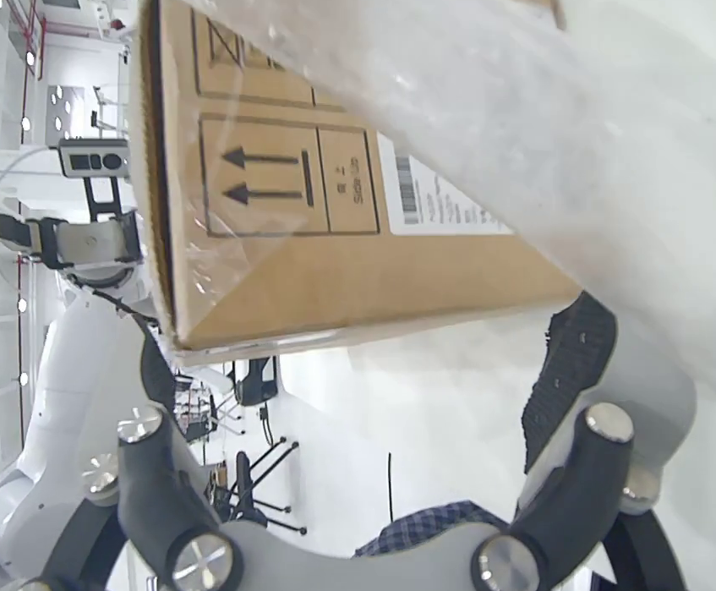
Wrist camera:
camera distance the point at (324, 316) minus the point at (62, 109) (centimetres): -518.4
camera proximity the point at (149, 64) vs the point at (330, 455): point at (149, 64)
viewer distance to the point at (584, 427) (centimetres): 7.1
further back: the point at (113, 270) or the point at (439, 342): point at (113, 270)
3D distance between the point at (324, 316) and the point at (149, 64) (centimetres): 7.9
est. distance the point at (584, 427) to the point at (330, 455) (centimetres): 233.8
